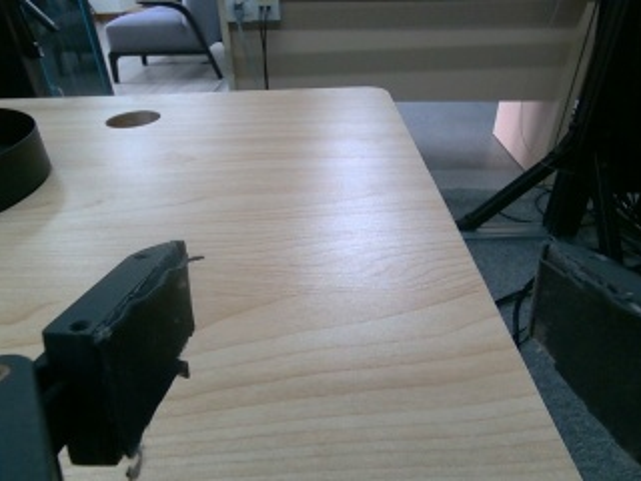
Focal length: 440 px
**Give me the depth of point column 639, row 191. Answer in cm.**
124.3 cm.

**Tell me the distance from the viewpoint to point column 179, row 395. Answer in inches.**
Around 6.0 in.

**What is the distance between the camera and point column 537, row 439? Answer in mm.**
I'd estimate 134 mm.

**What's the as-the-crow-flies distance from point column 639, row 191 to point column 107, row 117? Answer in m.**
That's roughly 1.400 m.

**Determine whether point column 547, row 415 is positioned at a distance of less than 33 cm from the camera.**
Yes.

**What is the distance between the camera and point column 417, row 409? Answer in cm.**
About 14.5 cm from the camera.

